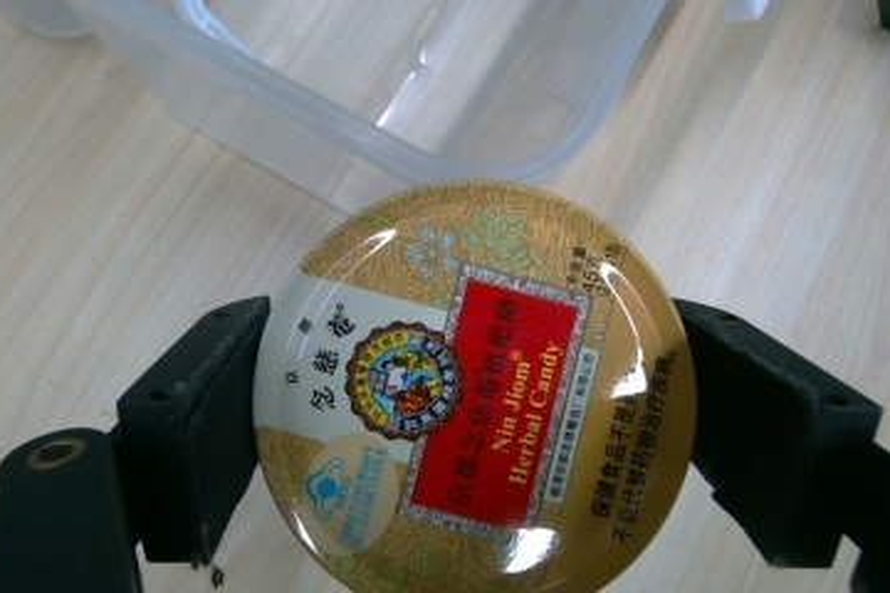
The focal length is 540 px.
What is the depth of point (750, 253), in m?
0.229
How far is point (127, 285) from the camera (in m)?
0.225
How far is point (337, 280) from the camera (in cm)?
8.2
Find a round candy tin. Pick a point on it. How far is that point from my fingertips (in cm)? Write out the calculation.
Where the fingertips would meet: at (463, 332), depth ≈ 11.4 cm
Round candy tin: at (473, 384), depth ≈ 8.0 cm
Ahead = object depth - fingertip depth = 8.0 - 11.4 = -3.4 cm
Right of the fingertips ≈ -0.1 cm
Down from the fingertips ≈ 0.6 cm
Distance = √(ahead² + right² + down²) = √((-3.4)² + (-0.1)² + 0.6²) = 3.5 cm
